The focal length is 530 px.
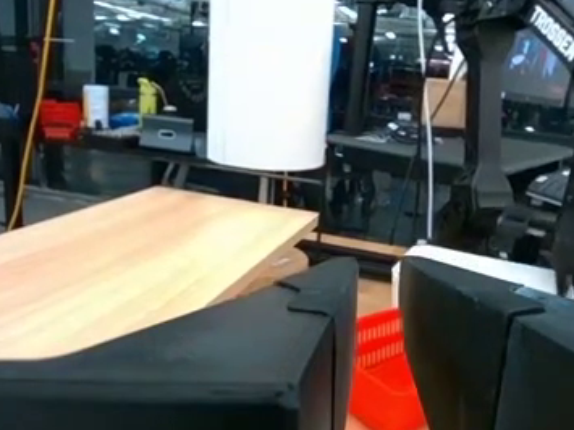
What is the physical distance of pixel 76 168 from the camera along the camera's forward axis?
3246 millimetres

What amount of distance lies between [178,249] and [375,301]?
0.408 meters

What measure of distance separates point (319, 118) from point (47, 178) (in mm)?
3032

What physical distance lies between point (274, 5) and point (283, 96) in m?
0.098

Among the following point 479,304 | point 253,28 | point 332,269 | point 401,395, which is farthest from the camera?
point 253,28

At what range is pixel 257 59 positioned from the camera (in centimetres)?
58.4

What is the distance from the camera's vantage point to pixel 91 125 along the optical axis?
2.267 meters

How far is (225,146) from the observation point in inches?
24.47

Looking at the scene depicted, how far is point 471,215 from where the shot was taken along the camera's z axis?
68.4 cm

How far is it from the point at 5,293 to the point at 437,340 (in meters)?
0.324

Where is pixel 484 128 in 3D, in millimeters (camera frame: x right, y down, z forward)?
(270, -118, 691)

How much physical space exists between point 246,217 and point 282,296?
484 millimetres

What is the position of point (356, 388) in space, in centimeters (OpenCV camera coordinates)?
(6.4, 15.7, 47.5)

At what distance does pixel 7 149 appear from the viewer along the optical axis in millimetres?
2708

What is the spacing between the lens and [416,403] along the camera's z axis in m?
0.450

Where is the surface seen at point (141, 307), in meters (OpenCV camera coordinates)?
(-0.089, 0.057, 0.333)

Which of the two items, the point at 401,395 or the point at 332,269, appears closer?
the point at 332,269

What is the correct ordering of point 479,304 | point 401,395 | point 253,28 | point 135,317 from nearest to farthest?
1. point 479,304
2. point 135,317
3. point 401,395
4. point 253,28

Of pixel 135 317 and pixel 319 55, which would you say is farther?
pixel 319 55

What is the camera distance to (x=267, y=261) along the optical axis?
444 millimetres

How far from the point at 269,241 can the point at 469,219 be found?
1.101 ft

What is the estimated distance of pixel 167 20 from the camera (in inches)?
122.75

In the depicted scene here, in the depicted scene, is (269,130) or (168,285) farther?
(269,130)
